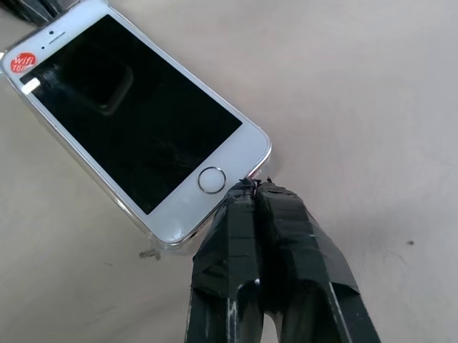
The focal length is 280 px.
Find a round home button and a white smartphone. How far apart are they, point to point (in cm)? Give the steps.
Round home button: at (212, 178), depth: about 10.7 cm
White smartphone: at (154, 136), depth: about 11.2 cm
Gap in the image plane: about 2.8 cm
Depth gap = 11.2 - 10.7 = 0.5 cm
Straight-line distance = sqrt(gap in the image plane^2 + depth gap^2) = sqrt(2.8^2 + 0.5^2) = 2.8 cm
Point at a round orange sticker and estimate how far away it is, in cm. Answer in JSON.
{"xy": [24, 61], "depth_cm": 12.5}
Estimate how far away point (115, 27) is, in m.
0.132
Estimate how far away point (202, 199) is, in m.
0.104
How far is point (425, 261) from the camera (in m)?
0.101
